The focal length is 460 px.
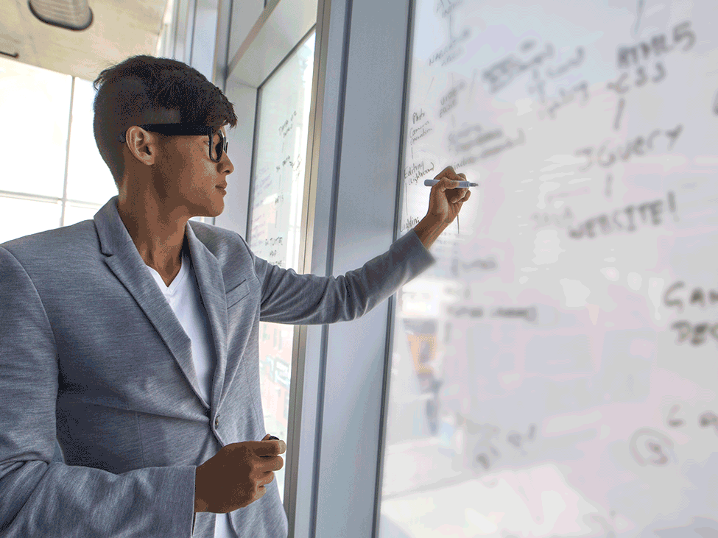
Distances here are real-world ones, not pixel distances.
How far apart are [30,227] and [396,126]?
879 cm

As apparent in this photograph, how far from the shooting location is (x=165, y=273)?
841 mm

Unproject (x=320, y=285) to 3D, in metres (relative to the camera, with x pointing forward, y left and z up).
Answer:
(0.95, 0.08, -0.03)

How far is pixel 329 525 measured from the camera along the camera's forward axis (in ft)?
3.39

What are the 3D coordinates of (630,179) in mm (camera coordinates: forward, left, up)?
(558, -323, 106)

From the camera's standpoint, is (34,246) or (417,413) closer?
(34,246)

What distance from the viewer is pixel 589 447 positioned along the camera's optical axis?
1.93ft

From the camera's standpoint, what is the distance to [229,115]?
87 centimetres

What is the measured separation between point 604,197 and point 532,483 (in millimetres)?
408

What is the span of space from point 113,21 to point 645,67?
7309mm

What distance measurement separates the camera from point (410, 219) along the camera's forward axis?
102 cm

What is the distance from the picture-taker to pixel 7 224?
24.6 feet

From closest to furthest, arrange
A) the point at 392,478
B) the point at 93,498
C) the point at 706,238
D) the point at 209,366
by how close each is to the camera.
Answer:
the point at 706,238 → the point at 93,498 → the point at 209,366 → the point at 392,478

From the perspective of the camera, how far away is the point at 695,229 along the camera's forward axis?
0.49 meters

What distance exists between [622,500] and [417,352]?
445mm

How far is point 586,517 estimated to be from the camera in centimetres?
58

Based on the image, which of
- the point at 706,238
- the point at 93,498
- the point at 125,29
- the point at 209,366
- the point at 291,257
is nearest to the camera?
the point at 706,238

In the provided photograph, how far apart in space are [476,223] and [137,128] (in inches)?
24.2

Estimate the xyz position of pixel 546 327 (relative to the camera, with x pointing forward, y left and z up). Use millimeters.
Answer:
(648, -262, -82)

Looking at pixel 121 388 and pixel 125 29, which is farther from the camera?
pixel 125 29

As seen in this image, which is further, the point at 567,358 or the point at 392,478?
the point at 392,478

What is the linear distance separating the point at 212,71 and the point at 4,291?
2.13 m

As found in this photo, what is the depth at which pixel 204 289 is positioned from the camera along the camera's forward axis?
2.65 ft
